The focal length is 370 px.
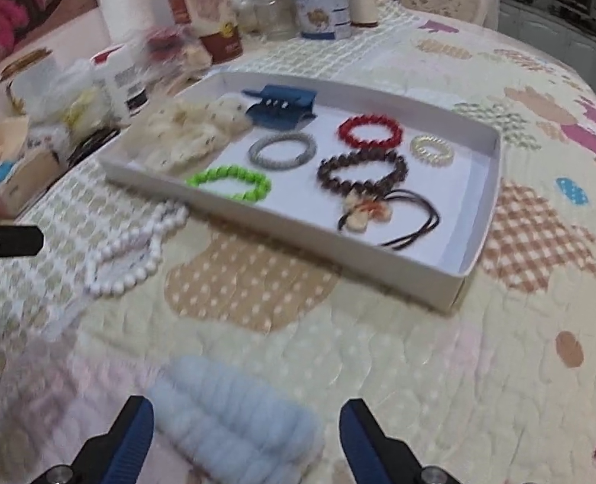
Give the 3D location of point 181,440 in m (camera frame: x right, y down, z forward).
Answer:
(-0.048, 0.084, 0.132)

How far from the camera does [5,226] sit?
0.15 metres

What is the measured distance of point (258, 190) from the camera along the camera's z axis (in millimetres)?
282

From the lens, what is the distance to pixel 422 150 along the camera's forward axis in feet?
1.04

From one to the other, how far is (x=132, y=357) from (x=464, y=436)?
0.20m

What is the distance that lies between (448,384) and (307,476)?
91mm

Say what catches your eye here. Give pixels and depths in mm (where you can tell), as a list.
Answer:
- fluffy light-blue scrunchie (253, 456): 124 mm
- white bead necklace (128, 261)
- white tray (462, 271)

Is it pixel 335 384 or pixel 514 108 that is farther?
pixel 514 108

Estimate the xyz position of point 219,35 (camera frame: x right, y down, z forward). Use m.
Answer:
(-0.115, -0.360, 0.540)

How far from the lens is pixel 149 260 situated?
0.25 m

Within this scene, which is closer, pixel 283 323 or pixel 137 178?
pixel 283 323

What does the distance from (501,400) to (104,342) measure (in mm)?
248

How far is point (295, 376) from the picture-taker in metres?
0.19

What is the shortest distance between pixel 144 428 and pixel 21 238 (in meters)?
0.14

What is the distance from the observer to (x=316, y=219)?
10.42 inches

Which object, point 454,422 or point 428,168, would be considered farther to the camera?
point 428,168

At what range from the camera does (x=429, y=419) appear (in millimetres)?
164

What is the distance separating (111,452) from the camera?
71 mm
